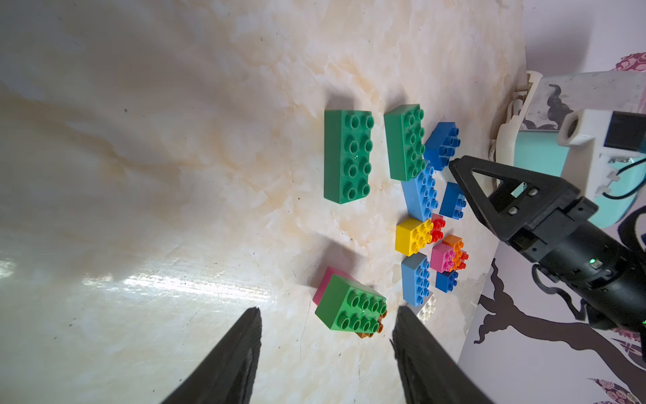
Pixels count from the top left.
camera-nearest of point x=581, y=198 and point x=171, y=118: point x=171, y=118
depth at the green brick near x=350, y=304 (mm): 164
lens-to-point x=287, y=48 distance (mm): 135
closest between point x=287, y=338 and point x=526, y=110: point x=287, y=338
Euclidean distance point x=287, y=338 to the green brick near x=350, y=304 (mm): 65
